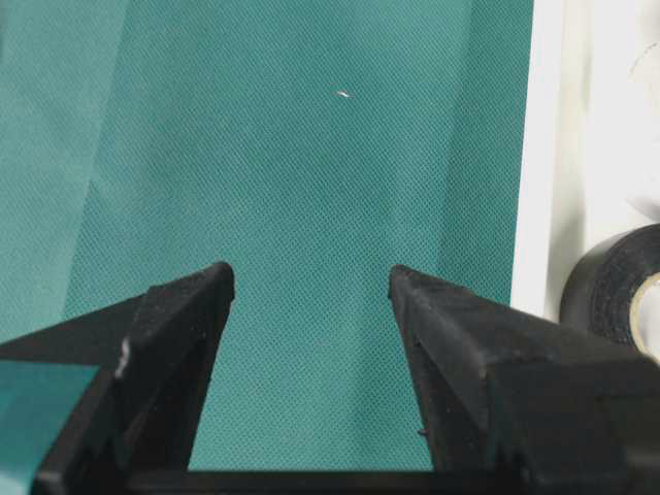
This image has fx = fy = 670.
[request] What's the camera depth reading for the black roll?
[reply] The image puts the black roll at a depth of 9.0 inches.
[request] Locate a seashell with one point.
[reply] No seashell in view, so I can't say.
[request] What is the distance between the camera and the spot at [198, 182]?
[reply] The distance from the camera to the spot at [198, 182] is 9.5 inches.
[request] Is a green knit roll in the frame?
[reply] no
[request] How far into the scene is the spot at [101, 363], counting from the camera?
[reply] The spot at [101, 363] lies at roughly 3.5 inches from the camera.
